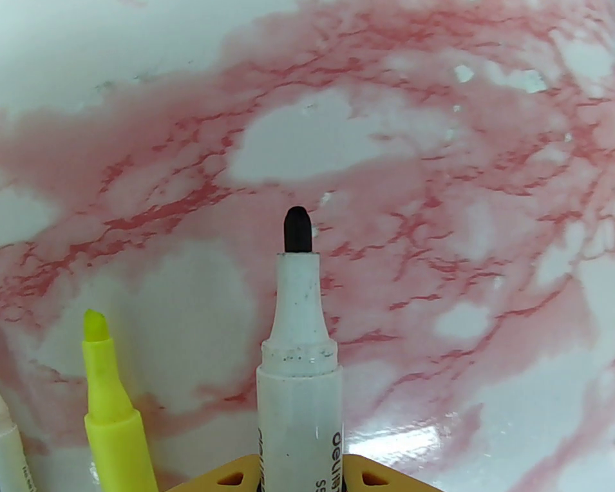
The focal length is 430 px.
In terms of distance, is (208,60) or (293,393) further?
(208,60)

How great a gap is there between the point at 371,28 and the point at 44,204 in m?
0.10

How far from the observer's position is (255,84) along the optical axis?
108mm

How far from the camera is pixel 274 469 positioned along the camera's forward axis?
6.4 centimetres

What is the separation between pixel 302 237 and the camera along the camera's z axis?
73mm

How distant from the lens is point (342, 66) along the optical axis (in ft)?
0.37

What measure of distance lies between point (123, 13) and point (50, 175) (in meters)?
0.05

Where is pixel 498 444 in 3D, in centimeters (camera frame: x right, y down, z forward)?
(6.2, 6.3, 11.9)

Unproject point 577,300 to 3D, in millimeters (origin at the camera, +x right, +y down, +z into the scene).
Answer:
(93, 18, 126)

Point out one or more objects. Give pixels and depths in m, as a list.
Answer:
- white marker (298, 389): 0.064 m
- yellow highlighter (111, 416): 0.089 m

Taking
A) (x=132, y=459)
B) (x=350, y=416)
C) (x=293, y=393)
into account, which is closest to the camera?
(x=293, y=393)

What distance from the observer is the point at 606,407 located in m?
0.13

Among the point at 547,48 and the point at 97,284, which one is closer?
the point at 97,284

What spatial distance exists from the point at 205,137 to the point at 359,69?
46mm

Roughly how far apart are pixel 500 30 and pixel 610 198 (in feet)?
0.24

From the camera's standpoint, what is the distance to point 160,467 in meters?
0.10

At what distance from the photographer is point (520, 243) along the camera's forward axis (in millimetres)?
122

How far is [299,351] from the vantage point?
0.07 meters
